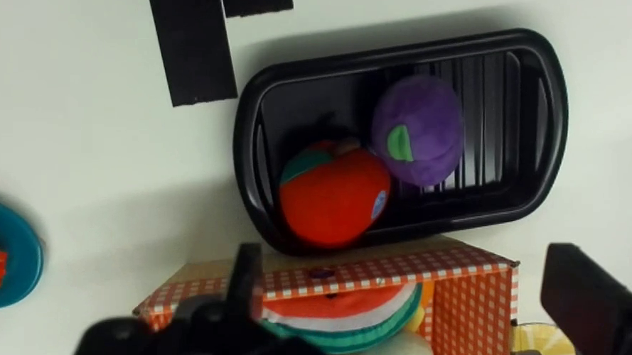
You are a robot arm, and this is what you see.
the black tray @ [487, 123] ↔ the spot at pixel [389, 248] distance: 5 in
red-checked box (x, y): [471, 330]
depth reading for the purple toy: 14 in
